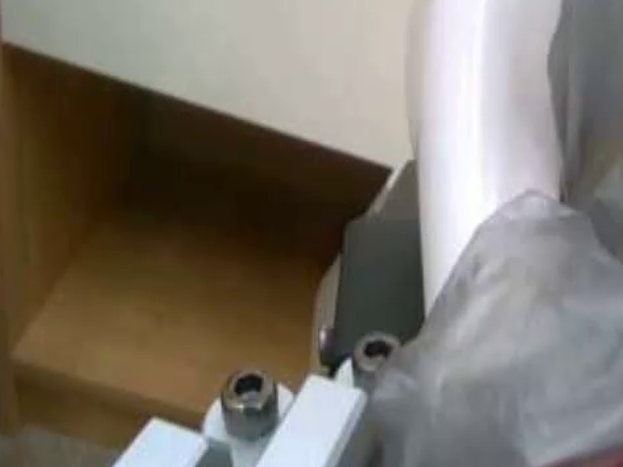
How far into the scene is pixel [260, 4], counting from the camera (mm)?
~394 mm
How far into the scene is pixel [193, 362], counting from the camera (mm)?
~591 mm
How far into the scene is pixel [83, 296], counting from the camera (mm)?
~614 mm
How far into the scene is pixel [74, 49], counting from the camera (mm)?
~428 mm
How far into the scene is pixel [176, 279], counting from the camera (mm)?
~656 mm
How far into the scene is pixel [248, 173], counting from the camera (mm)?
~797 mm
